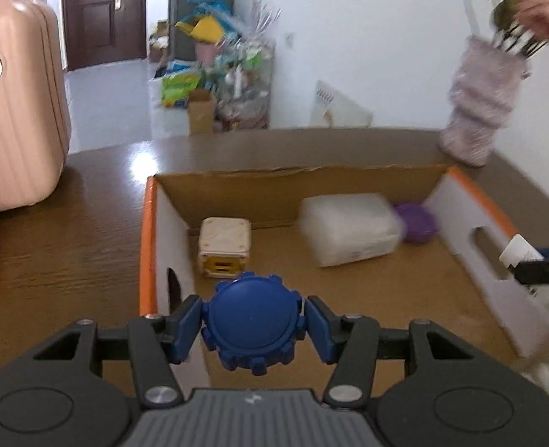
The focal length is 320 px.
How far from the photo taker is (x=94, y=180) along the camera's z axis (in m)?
0.34

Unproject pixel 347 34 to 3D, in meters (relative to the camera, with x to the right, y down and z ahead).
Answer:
(0.319, -0.791, 1.126)

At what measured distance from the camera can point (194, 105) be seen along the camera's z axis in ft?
6.09

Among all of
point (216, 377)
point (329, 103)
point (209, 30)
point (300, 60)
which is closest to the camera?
point (216, 377)

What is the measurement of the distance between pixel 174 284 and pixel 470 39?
0.61 metres

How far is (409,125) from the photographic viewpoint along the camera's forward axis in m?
0.95

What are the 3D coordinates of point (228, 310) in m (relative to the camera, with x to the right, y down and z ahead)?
(-0.020, 0.038, 0.133)

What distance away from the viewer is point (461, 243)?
0.31 metres

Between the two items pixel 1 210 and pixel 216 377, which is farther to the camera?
pixel 1 210

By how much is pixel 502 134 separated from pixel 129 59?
448.8 cm

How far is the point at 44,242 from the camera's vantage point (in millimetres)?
256

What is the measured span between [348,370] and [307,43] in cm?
165.9

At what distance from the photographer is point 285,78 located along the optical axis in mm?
1707

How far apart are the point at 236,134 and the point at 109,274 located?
29.5 centimetres

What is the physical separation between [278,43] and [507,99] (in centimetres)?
160.0

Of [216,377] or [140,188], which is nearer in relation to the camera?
[216,377]

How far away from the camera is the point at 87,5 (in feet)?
9.32

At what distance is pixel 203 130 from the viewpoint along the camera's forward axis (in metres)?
1.96

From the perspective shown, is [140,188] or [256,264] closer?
[256,264]

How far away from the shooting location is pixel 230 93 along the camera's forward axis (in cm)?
191.1

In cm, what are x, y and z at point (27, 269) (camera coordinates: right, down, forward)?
(-23.2, 4.3, 22.8)

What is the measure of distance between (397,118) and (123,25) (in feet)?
13.26

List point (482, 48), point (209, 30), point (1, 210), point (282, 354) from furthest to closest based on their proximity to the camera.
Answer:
point (209, 30), point (482, 48), point (1, 210), point (282, 354)
